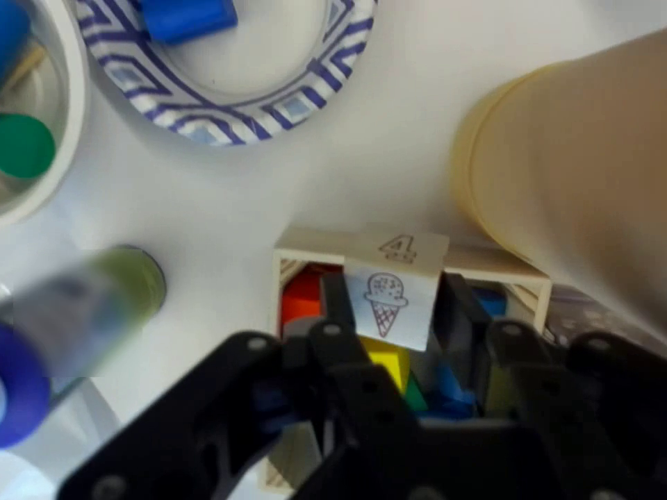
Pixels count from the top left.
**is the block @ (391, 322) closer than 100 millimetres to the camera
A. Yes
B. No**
B.

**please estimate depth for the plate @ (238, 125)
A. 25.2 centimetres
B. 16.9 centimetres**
A.

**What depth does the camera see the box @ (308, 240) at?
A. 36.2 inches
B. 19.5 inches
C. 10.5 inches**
C.

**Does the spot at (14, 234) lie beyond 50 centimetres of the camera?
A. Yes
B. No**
B.

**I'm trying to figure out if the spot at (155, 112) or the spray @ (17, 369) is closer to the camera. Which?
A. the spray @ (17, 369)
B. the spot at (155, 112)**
A.

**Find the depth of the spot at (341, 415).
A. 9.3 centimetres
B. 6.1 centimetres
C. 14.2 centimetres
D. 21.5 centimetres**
A.

